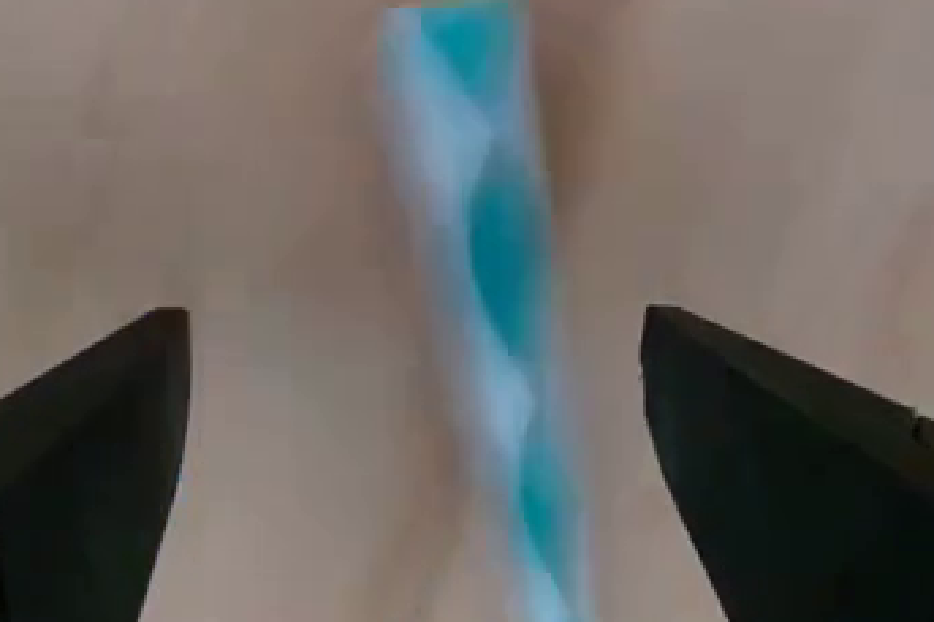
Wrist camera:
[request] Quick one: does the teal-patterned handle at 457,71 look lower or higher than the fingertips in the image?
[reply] higher
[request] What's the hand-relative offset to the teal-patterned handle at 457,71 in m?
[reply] right 0.004 / up 0.033 / forward 0.013
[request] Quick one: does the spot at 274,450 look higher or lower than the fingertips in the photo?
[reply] lower
